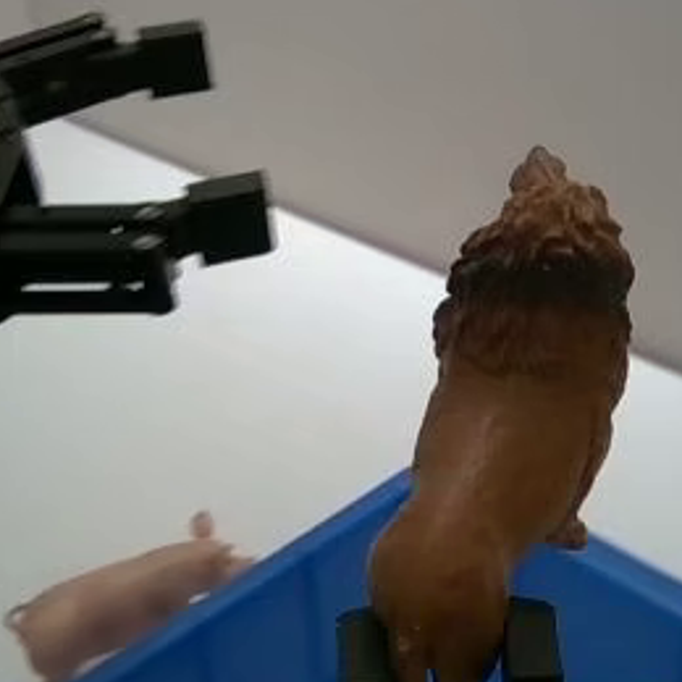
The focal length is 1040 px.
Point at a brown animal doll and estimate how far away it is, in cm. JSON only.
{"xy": [533, 316], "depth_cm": 17.1}
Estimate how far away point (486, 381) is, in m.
0.17
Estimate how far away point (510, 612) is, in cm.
16.5
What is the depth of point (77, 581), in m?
0.39
